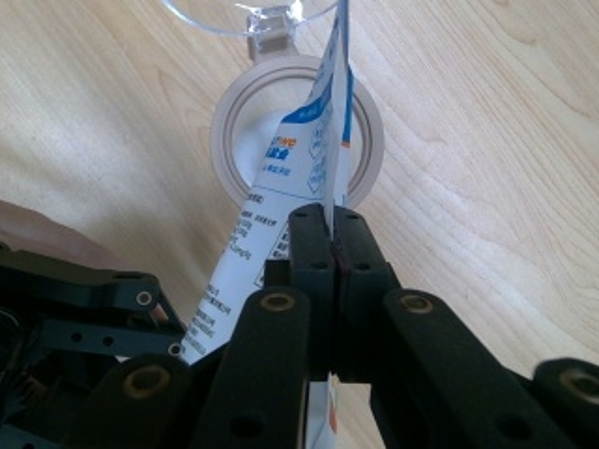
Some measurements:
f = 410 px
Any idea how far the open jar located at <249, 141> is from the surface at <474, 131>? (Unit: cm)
Roughly 17.6 cm.
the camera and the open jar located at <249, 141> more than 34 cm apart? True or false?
False.
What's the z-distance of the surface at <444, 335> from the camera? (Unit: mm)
It's about 66 mm away.
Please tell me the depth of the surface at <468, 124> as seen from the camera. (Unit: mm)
Estimated at 286 mm.
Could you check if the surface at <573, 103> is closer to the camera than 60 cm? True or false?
True.
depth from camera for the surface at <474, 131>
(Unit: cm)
Approximately 28.6 cm.
